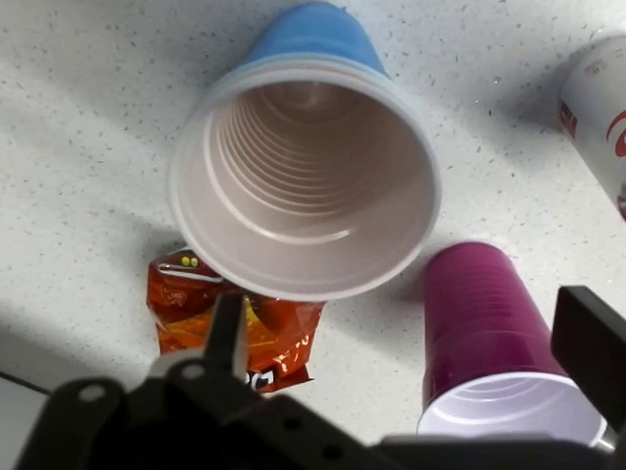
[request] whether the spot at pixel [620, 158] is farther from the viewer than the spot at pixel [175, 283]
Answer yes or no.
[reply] No.
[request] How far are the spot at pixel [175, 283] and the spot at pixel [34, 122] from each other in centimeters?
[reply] 12.1
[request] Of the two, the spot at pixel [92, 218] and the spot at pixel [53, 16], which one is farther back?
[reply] spot at pixel [92, 218]
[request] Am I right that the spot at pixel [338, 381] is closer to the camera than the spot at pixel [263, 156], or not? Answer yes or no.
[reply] No.
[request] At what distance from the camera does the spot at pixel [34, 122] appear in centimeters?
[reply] 32.4
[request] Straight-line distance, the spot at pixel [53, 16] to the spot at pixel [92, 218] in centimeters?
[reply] 12.5
